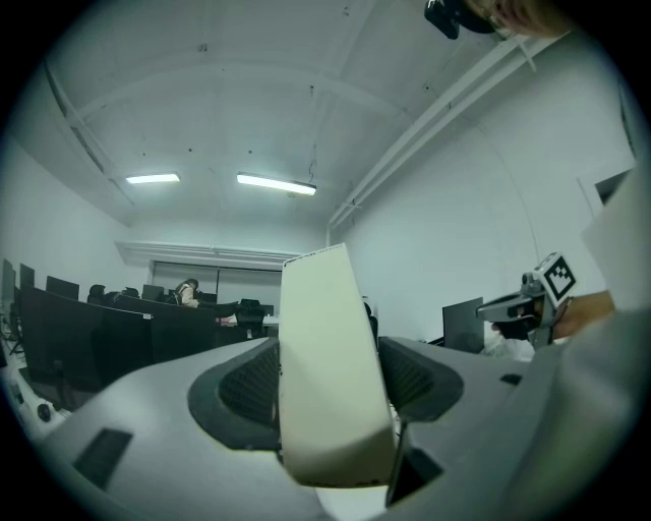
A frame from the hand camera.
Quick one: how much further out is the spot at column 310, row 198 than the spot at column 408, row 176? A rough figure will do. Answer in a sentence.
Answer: The spot at column 310, row 198 sits deeper in the scene than the spot at column 408, row 176, by 1.4 m.
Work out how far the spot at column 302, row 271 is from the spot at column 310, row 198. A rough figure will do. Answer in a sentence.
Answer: The 3D distance between the spot at column 302, row 271 and the spot at column 310, row 198 comes to 3.4 m.
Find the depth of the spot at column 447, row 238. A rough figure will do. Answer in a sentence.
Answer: The spot at column 447, row 238 is at a depth of 1.3 m.
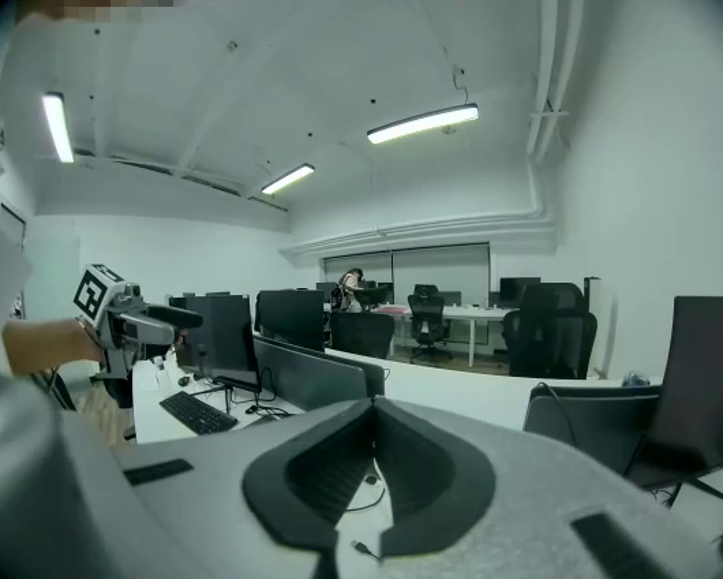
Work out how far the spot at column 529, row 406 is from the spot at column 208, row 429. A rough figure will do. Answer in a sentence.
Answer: The 3D distance between the spot at column 529, row 406 and the spot at column 208, row 429 comes to 1.0 m.
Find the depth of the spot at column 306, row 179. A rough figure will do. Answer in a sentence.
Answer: The spot at column 306, row 179 is at a depth of 4.0 m.
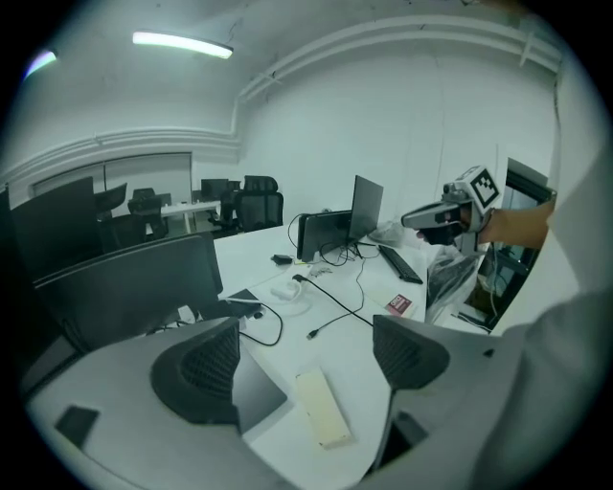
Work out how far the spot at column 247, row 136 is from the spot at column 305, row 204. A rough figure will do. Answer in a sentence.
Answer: The 3D distance between the spot at column 247, row 136 and the spot at column 305, row 204 comes to 2.2 m.
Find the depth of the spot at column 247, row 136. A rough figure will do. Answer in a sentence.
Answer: The spot at column 247, row 136 is at a depth of 2.5 m.
